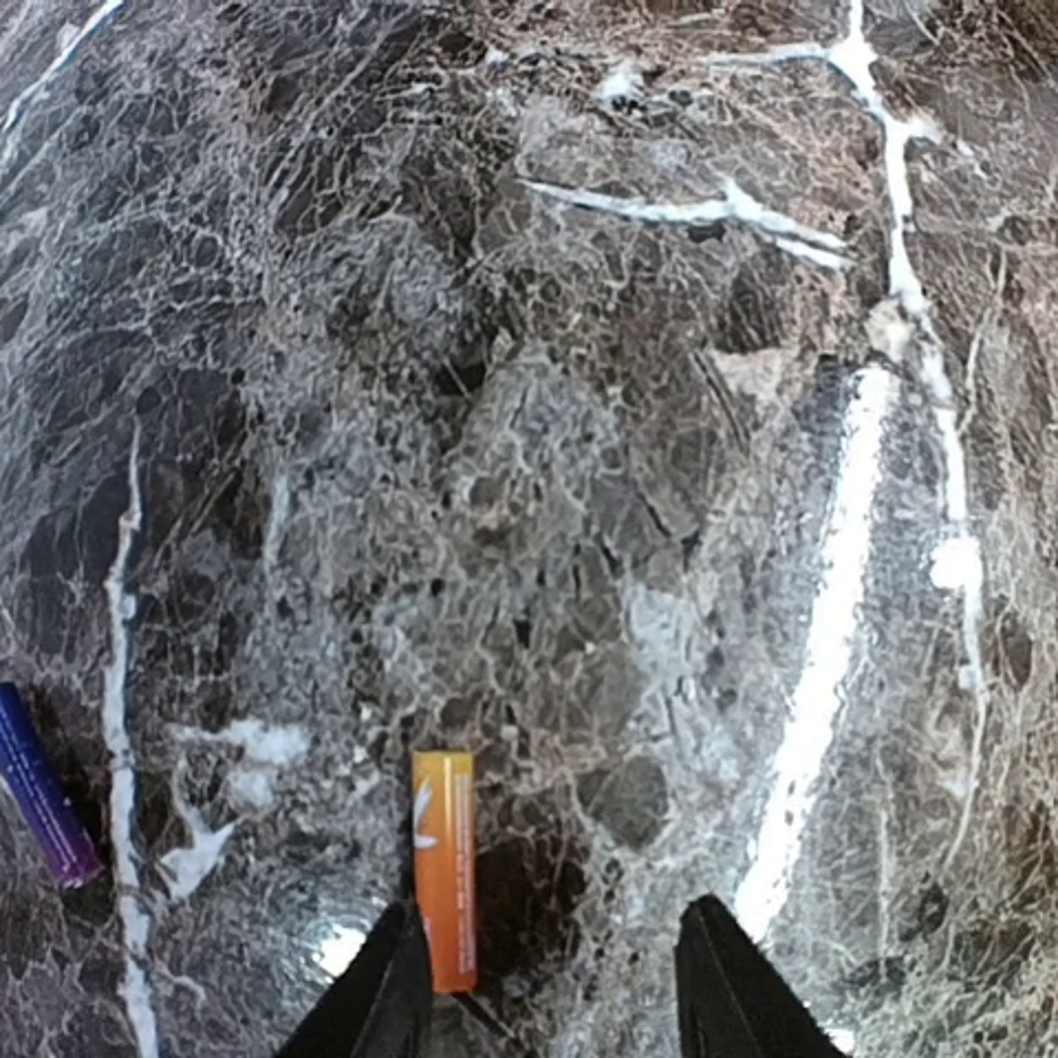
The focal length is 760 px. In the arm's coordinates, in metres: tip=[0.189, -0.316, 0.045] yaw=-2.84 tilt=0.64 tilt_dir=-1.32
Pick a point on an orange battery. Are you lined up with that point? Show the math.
Orange battery: pixel (446, 816)
Where the gripper would land if lowered straight down: (547, 878)
Offset right in the picture ≈ -0.017 m
Offset up in the picture ≈ 0.013 m
Picture right, in the arm's axes = (cos(yaw), sin(yaw)) = (cos(-2.84), sin(-2.84)) = (-0.955, -0.297)
Picture up, in the arm's axes = (-sin(yaw), cos(yaw)) = (0.297, -0.955)
Move = offset right · picture right + offset up · picture up = -0.017 · (-0.955, -0.297) + 0.013 · (0.297, -0.955) = (0.020, -0.007) m
New position = tip + move = (0.189, -0.316) + (0.020, -0.007) = (0.209, -0.323) m
Length of the move = √(0.020² + (-0.007)²) = 0.021 m
Lined up (within 0.02 m)? 0.021 ≥ 0.02, so no
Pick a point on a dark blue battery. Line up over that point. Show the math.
Dark blue battery: pixel (38, 792)
Where the gripper would land if lowered straight down: (547, 878)
Offset right in the picture ≈ -0.097 m
Offset up in the picture ≈ 0.011 m
Picture right, in the arm's axes = (cos(yaw), sin(yaw)) = (cos(-2.84), sin(-2.84)) = (-0.955, -0.297)
Picture up, in the arm's axes = (-sin(yaw), cos(yaw)) = (0.297, -0.955)
Move = offset right · picture right + offset up · picture up = -0.097 · (-0.955, -0.297) + 0.011 · (0.297, -0.955) = (0.096, 0.018) m
New position = tip + move = (0.189, -0.316) + (0.096, 0.018) = (0.285, -0.298) m
Length of the move = √(0.096² + 0.018²) = 0.098 m
Lined up before the move (within 0.02 m)? 0.098 ≥ 0.02, so no
